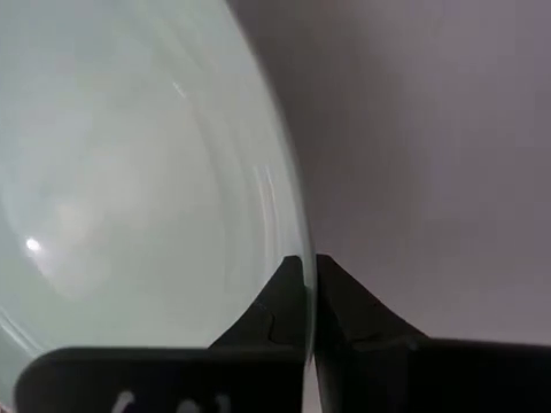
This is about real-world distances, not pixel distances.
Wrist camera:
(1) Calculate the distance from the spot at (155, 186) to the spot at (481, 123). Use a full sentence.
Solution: The distance of the spot at (155, 186) from the spot at (481, 123) is about 111 millimeters.
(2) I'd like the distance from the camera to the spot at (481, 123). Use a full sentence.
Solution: The distance between the lens and the spot at (481, 123) is 104 millimeters.
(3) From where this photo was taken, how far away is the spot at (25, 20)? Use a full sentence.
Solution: The estimated depth of the spot at (25, 20) from the camera is 135 millimeters.
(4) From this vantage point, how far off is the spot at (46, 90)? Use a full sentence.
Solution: From the viewpoint of this photo, the spot at (46, 90) is 144 millimeters away.
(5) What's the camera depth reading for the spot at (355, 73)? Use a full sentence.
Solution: Looking through the camera, the spot at (355, 73) is about 116 millimeters away.
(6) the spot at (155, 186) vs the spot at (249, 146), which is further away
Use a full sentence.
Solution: Between the spot at (155, 186) and the spot at (249, 146), the object deeper in the scene is the spot at (155, 186).
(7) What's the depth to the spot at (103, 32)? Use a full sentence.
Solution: The estimated depth of the spot at (103, 32) from the camera is 126 millimeters.
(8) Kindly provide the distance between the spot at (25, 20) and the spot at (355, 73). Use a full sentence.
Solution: The distance from the spot at (25, 20) to the spot at (355, 73) is 122 millimeters.
